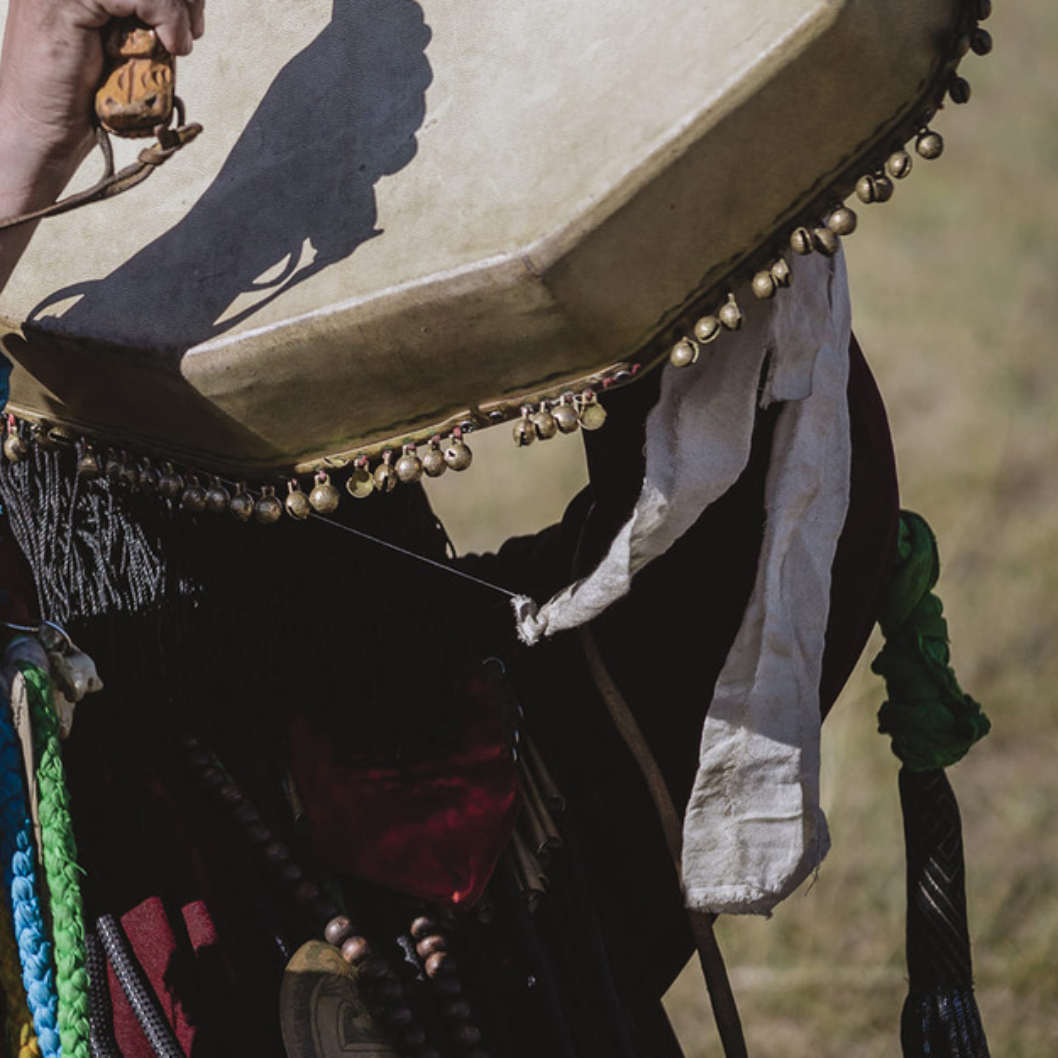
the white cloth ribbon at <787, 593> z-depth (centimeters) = 143.0
